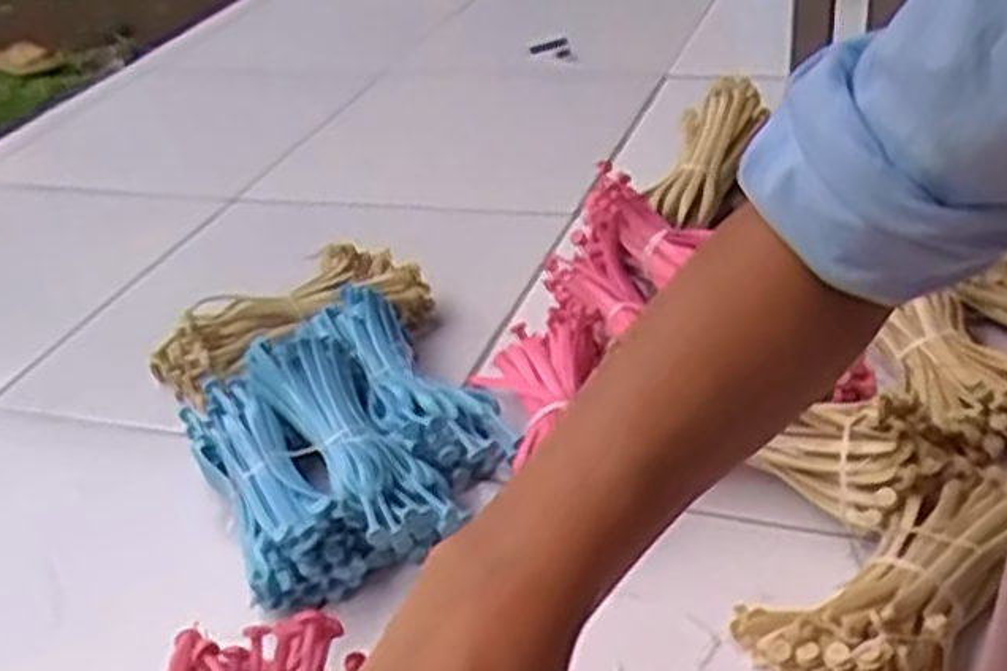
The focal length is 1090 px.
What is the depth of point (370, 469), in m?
0.737
